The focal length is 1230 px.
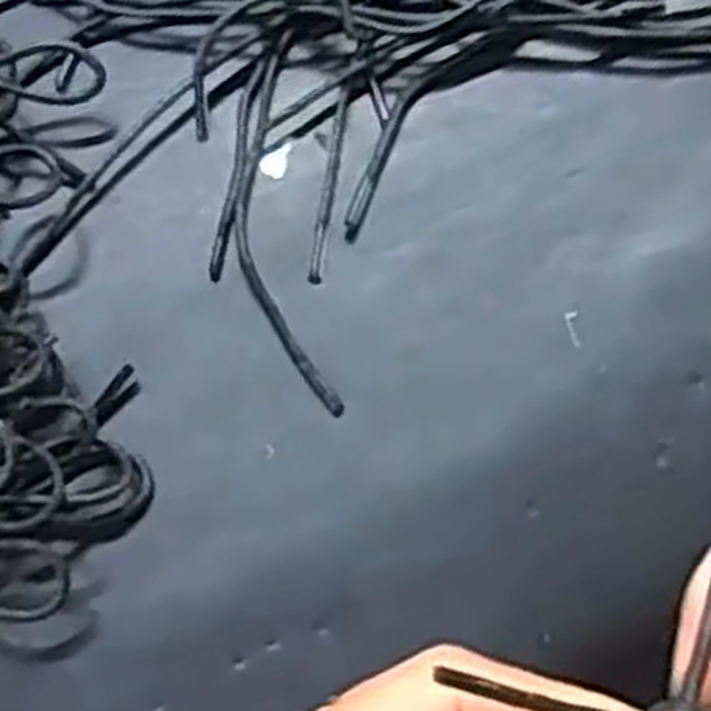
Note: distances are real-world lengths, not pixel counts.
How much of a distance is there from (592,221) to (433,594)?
10.9 cm

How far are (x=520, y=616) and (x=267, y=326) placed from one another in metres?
0.095

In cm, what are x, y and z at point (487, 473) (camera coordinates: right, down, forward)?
(3.2, 2.8, 30.4)

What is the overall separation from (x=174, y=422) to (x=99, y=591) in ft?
0.149

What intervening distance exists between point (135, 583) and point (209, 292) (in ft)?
0.255

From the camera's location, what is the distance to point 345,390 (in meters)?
0.313

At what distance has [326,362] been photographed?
0.316 meters

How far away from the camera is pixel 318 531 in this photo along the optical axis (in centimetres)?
29.9

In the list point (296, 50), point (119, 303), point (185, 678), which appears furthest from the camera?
point (296, 50)

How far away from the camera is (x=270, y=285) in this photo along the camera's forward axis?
32.3cm

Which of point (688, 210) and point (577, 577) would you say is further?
point (688, 210)

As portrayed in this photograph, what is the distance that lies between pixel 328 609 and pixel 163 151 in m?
0.134

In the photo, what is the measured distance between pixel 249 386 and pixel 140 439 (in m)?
0.031

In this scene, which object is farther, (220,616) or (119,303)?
(119,303)

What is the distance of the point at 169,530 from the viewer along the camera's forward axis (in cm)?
30.0

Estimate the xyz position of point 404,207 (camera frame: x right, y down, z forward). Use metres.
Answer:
(0.013, -0.040, 0.335)

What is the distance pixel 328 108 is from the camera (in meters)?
0.342

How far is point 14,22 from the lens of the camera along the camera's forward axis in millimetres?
353

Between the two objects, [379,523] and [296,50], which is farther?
[296,50]

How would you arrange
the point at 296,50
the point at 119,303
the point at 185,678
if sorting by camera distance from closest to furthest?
the point at 185,678 → the point at 119,303 → the point at 296,50

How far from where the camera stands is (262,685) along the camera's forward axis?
0.285 metres

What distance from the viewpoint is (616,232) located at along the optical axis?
330 mm

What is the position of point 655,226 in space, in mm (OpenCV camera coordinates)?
(79, -34, 331)
